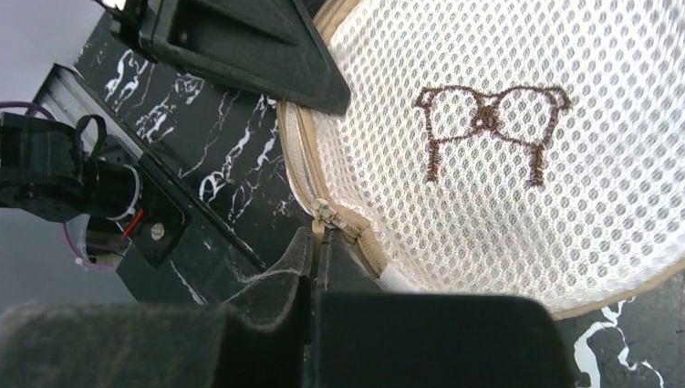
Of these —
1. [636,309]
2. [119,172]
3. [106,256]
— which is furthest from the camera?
[106,256]

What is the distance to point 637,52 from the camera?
0.426 ft

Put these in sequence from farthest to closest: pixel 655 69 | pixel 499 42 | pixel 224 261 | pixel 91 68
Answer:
pixel 91 68, pixel 224 261, pixel 499 42, pixel 655 69

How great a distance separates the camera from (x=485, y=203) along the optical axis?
0.473ft

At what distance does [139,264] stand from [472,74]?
41.8 cm

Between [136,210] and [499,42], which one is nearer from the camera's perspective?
[499,42]

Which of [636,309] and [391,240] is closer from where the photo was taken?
[391,240]

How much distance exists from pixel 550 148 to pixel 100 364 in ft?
0.476

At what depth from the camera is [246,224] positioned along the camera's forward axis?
1.263 ft

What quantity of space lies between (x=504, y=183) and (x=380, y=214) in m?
0.048

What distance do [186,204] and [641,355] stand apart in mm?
407

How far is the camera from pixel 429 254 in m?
0.148

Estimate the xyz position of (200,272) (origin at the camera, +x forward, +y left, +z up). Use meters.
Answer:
(0.401, 0.145, -0.080)

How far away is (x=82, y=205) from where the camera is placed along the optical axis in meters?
0.390

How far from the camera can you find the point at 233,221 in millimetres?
393

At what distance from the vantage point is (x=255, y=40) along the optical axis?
163 mm

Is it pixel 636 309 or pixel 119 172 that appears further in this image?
pixel 119 172

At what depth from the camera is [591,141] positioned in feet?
0.439

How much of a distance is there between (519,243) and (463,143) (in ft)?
0.137

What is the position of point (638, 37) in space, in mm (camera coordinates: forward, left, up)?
(129, -98, 52)

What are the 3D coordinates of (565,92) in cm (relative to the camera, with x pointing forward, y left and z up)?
(14.0, -8.0, 3.6)

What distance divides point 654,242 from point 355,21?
0.457ft

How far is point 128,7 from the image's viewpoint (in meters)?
0.135
